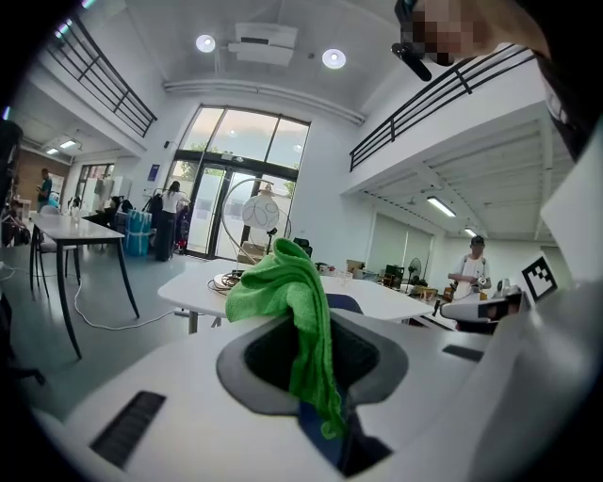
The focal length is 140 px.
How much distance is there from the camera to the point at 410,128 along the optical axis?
5.356 feet

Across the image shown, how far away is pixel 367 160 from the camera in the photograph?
2.57 m

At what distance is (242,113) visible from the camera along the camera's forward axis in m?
3.13

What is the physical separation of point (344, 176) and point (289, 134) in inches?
77.85

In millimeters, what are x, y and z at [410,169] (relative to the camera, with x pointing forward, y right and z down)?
(2059, 1918, -1265)

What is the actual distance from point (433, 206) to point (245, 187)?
5027mm

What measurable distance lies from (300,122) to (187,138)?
129.08 inches

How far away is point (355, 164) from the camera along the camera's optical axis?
3330 mm

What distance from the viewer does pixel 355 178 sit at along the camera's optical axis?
2.92 m

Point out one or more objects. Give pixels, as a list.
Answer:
- cloth (283, 297)

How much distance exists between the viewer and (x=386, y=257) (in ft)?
13.25

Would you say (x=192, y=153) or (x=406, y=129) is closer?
(x=406, y=129)

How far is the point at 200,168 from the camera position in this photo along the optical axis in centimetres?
289.1

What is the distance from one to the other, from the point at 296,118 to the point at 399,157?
339.8 cm

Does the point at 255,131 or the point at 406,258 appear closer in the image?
the point at 255,131

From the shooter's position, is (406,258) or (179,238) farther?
(406,258)

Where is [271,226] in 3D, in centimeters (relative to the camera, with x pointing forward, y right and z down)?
(48.7, -11.2, -4.7)

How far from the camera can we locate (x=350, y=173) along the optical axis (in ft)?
10.63
